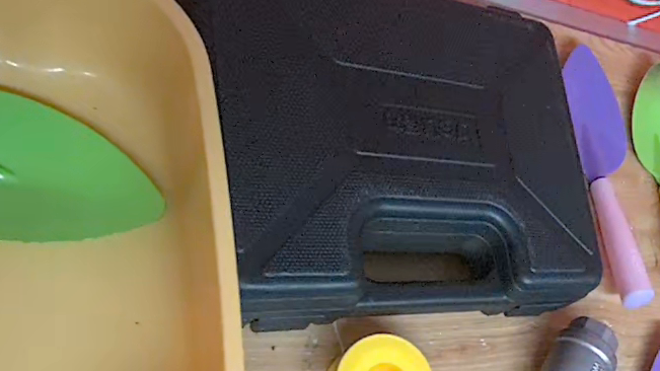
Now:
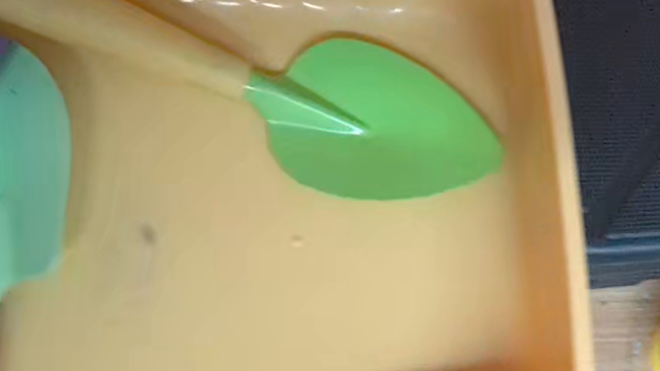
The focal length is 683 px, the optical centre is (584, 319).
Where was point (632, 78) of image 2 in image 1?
[289, 145]
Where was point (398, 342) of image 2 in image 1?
out of view
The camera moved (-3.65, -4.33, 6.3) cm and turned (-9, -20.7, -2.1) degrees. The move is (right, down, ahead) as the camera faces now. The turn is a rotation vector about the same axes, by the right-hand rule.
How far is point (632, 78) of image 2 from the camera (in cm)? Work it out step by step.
In image 1: (289, 145)
Lens distortion: small, but non-square pixels can throw off triangulation
Estimated depth ≈ 29.0 cm
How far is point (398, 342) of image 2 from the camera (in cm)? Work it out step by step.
In image 1: out of view, so can't triangulate
Estimated depth ≈ 30.9 cm
